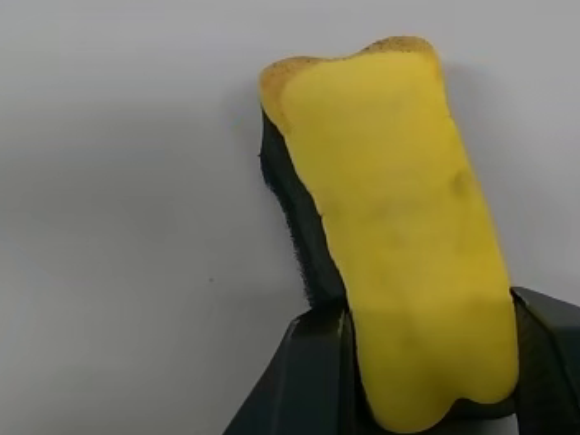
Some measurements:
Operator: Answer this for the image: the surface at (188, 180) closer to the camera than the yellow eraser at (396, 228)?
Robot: no
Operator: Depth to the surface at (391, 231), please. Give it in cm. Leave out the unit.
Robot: 9.2
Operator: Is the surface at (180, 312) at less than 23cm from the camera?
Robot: yes
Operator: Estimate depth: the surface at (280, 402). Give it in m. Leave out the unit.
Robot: 0.069
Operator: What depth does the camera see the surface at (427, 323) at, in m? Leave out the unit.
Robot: 0.087
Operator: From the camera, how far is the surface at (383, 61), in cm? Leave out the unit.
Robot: 10.4
